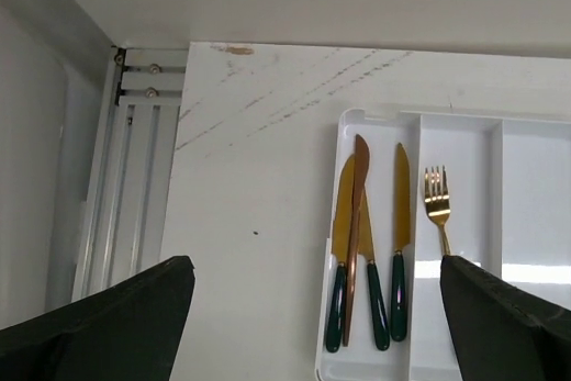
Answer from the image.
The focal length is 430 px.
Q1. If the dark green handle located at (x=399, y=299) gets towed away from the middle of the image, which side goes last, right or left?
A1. left

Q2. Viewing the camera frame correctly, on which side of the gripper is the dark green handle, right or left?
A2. right

